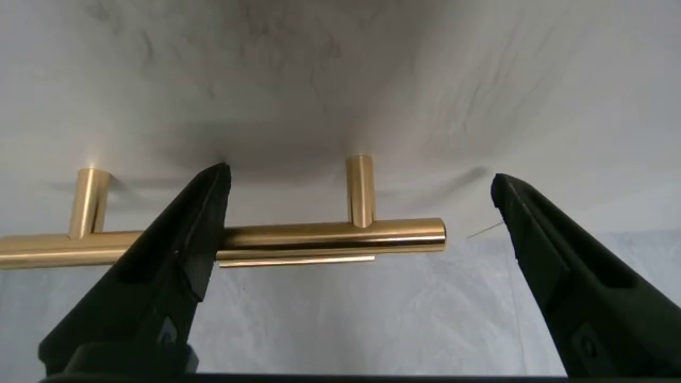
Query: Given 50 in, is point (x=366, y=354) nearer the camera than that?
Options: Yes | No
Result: Yes
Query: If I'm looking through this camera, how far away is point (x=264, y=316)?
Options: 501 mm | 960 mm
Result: 501 mm
